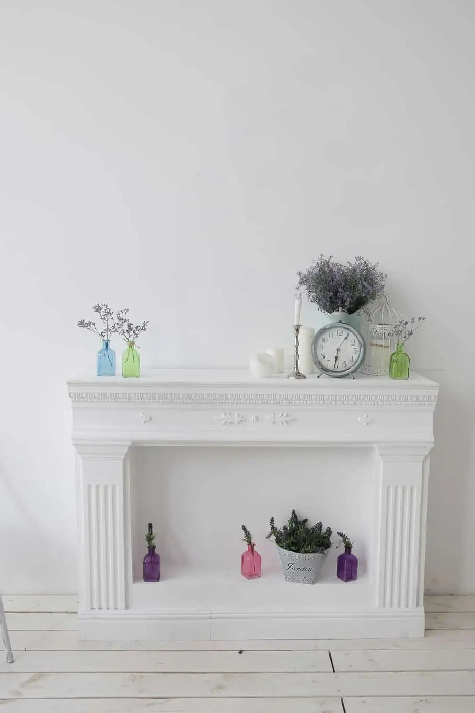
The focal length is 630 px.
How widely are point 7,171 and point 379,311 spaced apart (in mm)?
1498

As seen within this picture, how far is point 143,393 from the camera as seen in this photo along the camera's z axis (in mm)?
2174

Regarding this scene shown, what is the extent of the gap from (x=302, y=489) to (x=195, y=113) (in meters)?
1.47

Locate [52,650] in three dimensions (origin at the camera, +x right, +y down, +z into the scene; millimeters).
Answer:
(-637, 1010, 2169)

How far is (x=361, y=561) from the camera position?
2423 mm

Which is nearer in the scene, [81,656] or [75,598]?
[81,656]

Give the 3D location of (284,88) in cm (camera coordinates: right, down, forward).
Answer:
(17, -98, 233)

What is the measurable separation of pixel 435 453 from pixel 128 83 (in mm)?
1828

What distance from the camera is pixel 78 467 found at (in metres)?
2.23

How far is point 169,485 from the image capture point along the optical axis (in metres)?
2.43

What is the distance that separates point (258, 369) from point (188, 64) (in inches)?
45.1

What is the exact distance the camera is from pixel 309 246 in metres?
2.39

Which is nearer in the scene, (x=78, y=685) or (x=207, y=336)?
(x=78, y=685)

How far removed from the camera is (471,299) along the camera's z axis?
7.93 ft

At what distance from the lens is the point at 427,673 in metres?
2.04

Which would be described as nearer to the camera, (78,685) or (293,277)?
(78,685)

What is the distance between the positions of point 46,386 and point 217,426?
732mm

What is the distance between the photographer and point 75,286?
2414 millimetres

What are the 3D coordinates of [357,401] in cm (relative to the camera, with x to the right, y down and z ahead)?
(42, 16, 218)

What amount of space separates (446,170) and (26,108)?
157cm

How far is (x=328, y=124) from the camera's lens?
2347 millimetres
